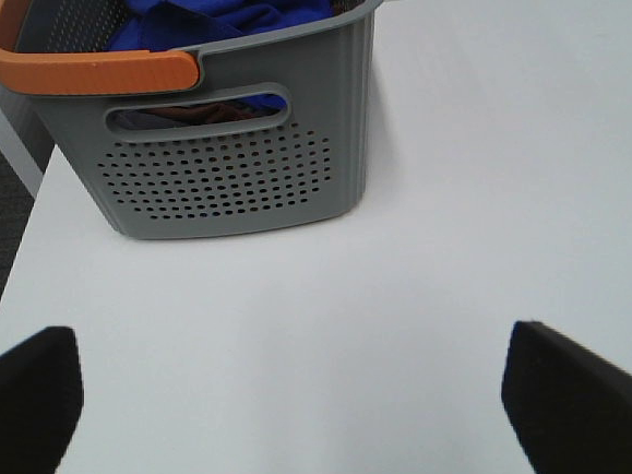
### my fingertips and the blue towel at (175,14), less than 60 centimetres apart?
yes

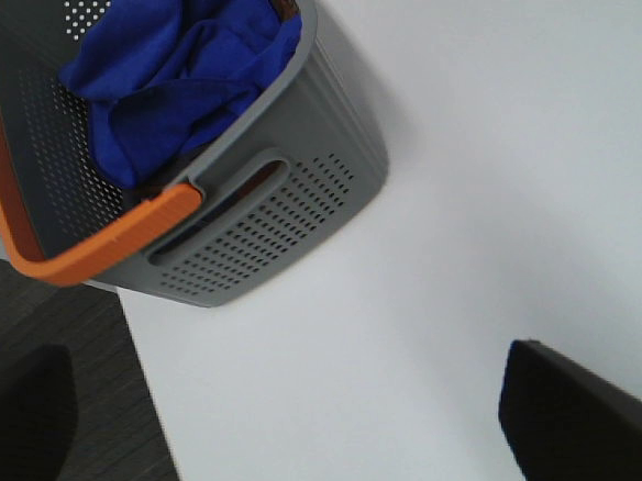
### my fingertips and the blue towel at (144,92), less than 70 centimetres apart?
yes

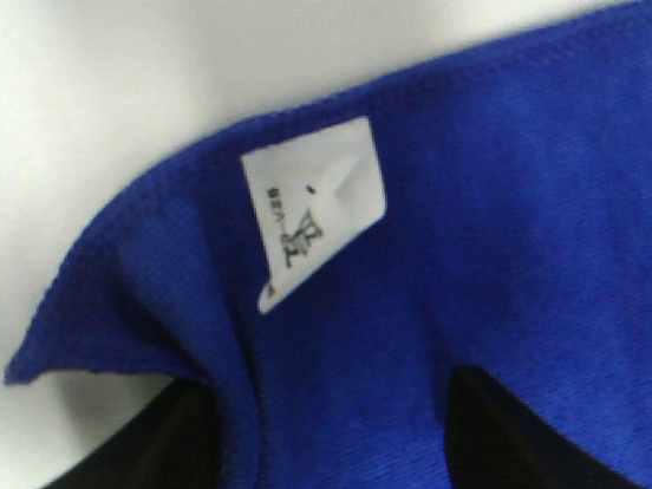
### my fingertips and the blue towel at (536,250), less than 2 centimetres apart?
no

